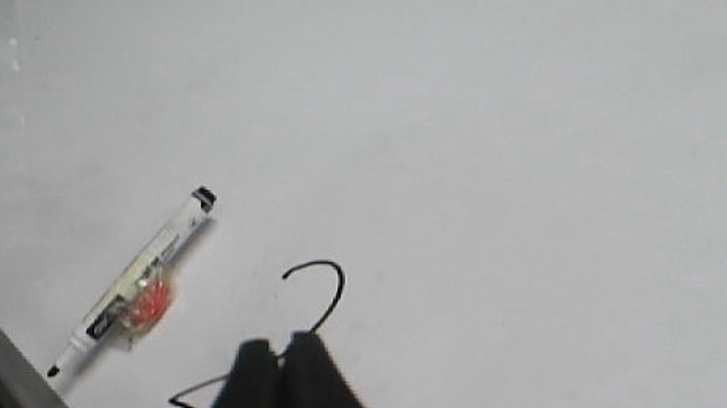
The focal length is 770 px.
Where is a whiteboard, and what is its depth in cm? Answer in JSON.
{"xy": [460, 63], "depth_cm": 44.5}
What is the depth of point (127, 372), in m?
0.43
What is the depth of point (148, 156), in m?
0.55
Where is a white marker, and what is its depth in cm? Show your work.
Location: (112, 306)
Endpoints: (50, 376), (211, 191)
Size in the image = sqrt((211 - 50)^2 + (376 - 191)^2) = 245 px
True size ≈ 13.6 cm
Distance from the camera = focal length * true size / size in the image = 770 * 13.6 / 245 = 42.7 cm
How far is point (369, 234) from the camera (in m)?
0.41
